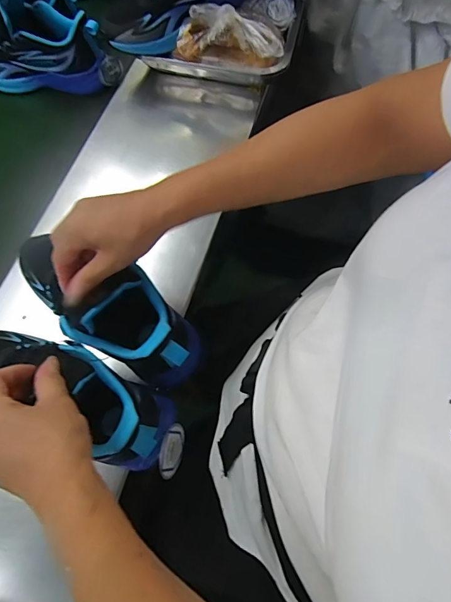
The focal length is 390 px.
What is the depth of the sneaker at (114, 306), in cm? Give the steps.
Edge pixels: (19, 250), (201, 357)
True span across the line of sight ≈ 22.4 cm
Span in the image = √((201 − 19)² + (357 − 250)²) = 211 px
Depth = focal length × true span ÷ span in the image = 390 × 22.4 ÷ 211 = 41.4 cm
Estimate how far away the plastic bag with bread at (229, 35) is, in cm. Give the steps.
Edge pixels: (178, 36), (284, 43)
True span across the line of sight ≈ 15.8 cm
Span in the image = √((284 − 178)² + (43 − 36)²) = 106 px
Depth = focal length × true span ÷ span in the image = 390 × 15.8 ÷ 106 = 58.1 cm
